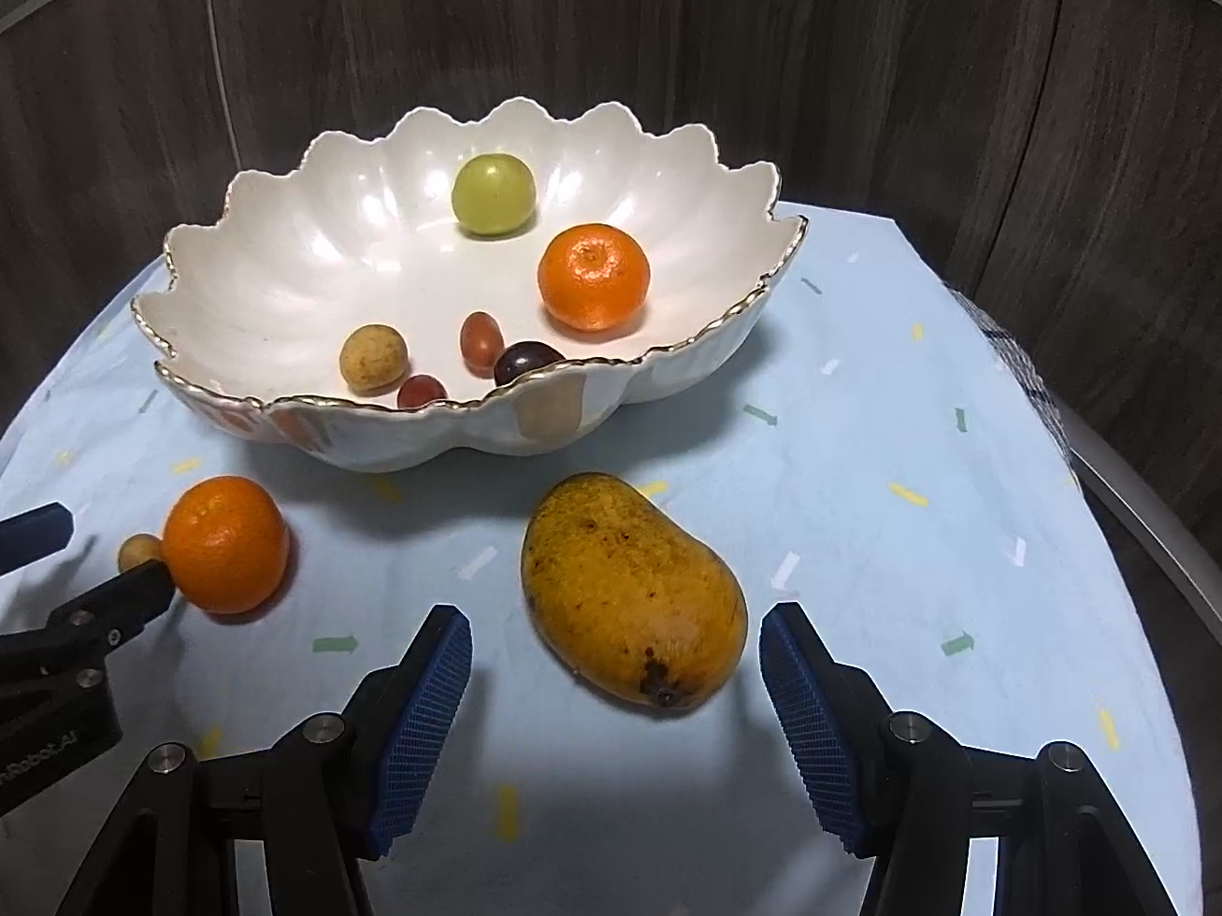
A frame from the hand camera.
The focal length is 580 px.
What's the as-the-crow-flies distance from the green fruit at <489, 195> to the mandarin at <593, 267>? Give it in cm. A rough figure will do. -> ~11 centimeters
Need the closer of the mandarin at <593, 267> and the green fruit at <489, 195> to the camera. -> The mandarin
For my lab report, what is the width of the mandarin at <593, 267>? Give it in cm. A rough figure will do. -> ~5 centimeters
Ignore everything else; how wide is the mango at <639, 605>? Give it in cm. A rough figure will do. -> ~5 centimeters
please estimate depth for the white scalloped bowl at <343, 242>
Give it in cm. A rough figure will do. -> ~28 centimeters
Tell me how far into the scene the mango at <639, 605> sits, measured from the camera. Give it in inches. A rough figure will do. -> ~5 inches
